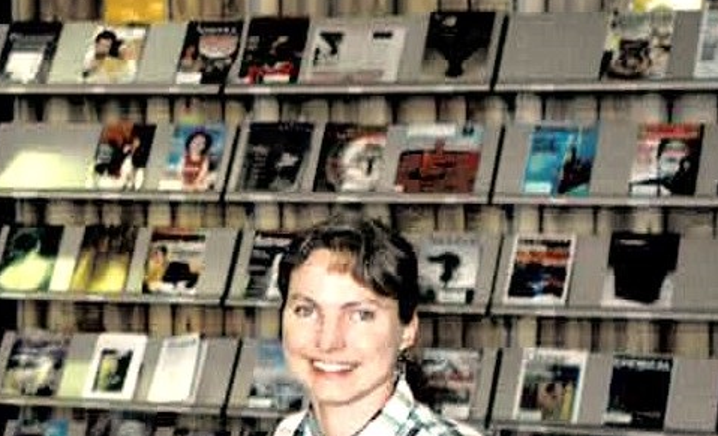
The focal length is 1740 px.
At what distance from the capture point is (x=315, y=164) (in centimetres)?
574

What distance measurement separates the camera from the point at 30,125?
20.0 feet

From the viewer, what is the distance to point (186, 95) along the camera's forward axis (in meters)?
5.91

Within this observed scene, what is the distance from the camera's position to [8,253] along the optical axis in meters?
6.07

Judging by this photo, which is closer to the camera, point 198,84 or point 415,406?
point 415,406

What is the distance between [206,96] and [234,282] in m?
0.67

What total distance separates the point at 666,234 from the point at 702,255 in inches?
5.5

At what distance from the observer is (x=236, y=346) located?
19.2ft

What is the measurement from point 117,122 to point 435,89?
1.19 metres

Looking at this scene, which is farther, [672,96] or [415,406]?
[672,96]

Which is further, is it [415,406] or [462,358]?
[462,358]

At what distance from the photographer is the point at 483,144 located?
5611mm

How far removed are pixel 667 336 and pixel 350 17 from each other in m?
1.46

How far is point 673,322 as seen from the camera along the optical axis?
5.61 metres

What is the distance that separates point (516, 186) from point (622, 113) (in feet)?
1.45

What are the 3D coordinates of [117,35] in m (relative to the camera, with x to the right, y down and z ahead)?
(-0.82, -0.62, 5.95)

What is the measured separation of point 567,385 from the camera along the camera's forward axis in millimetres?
5531

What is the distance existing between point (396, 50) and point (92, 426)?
66.5 inches

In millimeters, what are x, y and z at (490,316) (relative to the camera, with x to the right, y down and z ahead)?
(432, 325, 5745)

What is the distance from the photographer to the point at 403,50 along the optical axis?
5.64m

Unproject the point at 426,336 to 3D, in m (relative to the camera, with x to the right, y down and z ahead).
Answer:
(0.22, 0.39, 5.82)
